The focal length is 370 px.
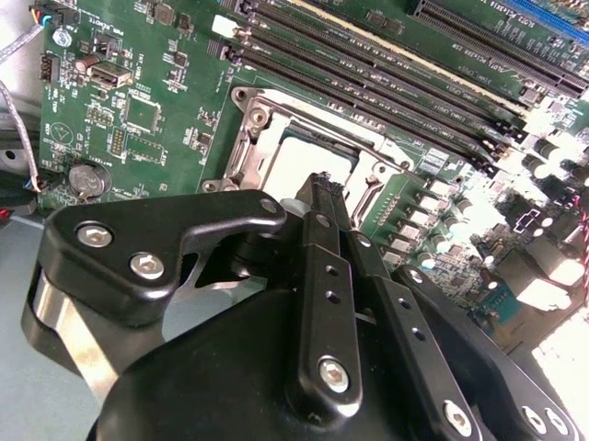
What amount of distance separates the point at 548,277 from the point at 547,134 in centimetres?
7.8

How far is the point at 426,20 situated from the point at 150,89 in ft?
0.44

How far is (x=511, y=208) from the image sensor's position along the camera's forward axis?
208 millimetres

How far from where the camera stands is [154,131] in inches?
7.67

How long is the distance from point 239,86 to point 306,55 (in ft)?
0.12

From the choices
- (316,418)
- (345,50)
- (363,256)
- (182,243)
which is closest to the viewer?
(316,418)

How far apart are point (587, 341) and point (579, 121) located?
0.11m

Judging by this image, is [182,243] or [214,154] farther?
[214,154]

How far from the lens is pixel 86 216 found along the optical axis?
0.244ft

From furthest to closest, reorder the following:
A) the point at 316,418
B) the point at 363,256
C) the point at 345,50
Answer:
the point at 345,50 > the point at 363,256 > the point at 316,418

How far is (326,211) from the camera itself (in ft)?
0.43

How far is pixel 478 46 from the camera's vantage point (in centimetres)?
15.7

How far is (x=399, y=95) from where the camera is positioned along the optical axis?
0.17 m

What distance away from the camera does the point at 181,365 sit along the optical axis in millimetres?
61

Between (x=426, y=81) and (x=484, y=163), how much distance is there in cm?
5.0

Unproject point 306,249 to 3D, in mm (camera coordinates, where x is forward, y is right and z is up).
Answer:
(100, 3, -9)

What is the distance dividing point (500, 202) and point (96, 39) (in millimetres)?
224

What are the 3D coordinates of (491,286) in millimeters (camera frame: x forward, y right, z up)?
(224, 123, -42)

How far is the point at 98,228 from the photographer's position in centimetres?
7.3

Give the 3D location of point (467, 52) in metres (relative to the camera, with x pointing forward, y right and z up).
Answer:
(0.168, 0.081, 0.077)

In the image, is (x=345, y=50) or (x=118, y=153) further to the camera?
(x=118, y=153)

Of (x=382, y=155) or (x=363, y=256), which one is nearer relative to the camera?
(x=363, y=256)

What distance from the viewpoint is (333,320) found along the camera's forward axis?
3.00 inches
